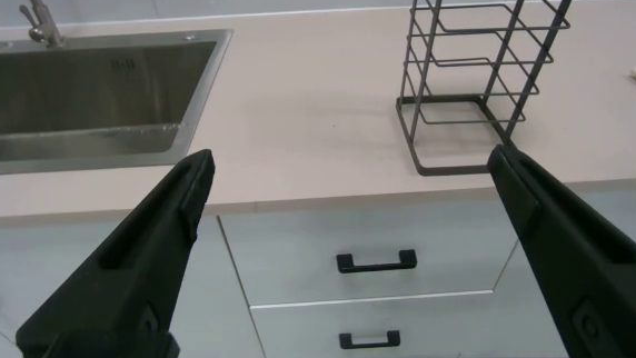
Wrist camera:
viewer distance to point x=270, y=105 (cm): 52.0
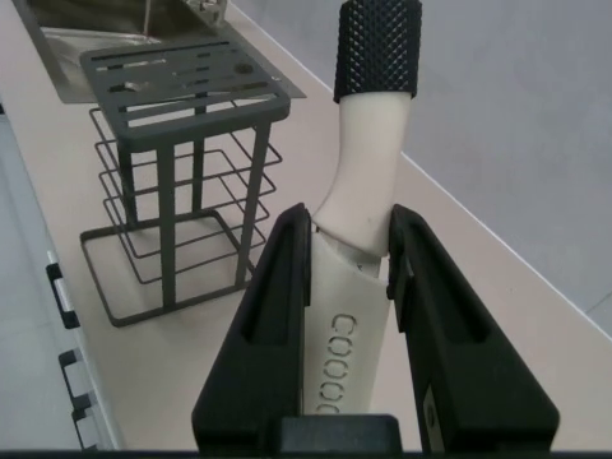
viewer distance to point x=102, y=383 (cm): 33.0
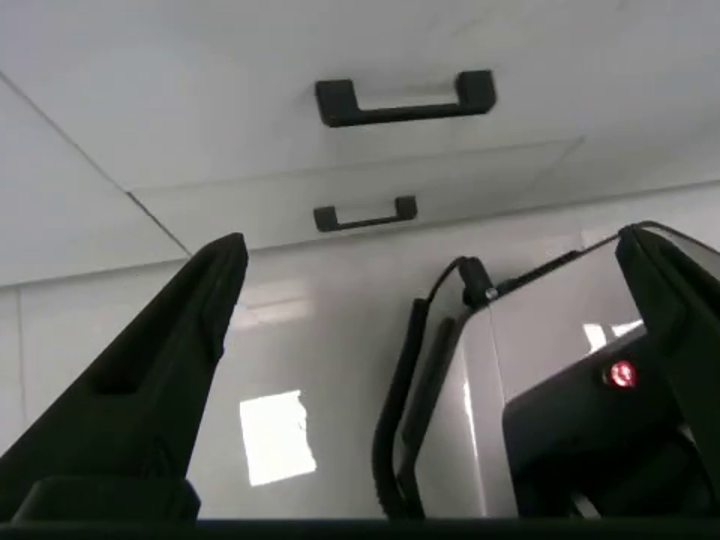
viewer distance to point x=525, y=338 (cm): 45.3
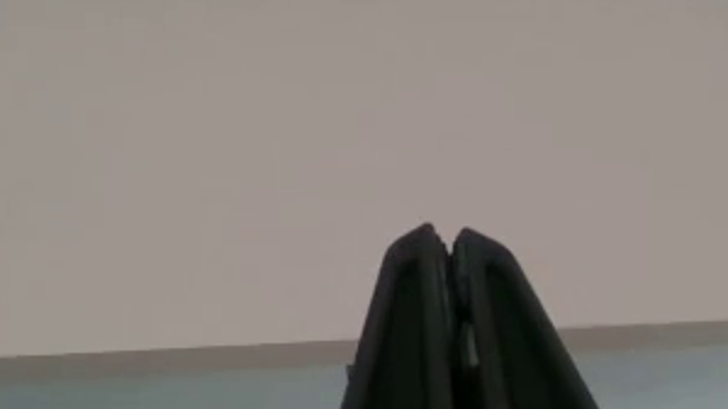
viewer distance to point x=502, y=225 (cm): 43.7
